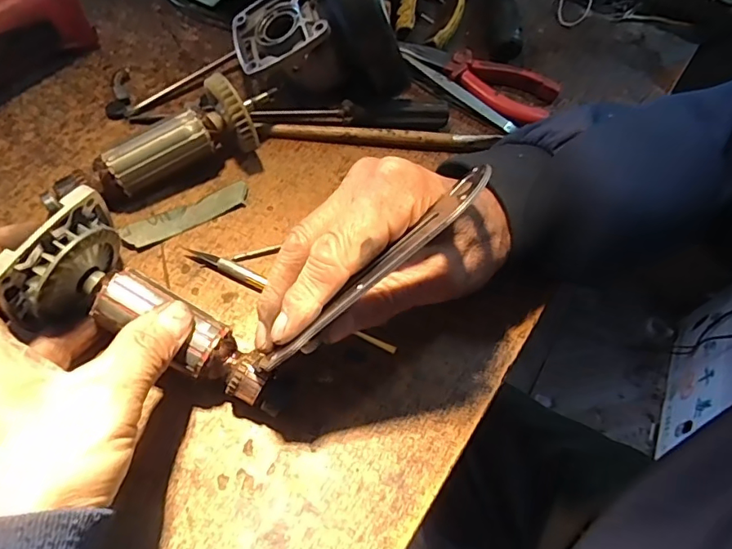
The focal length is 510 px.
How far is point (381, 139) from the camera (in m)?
0.352
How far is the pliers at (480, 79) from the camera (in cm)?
39.7
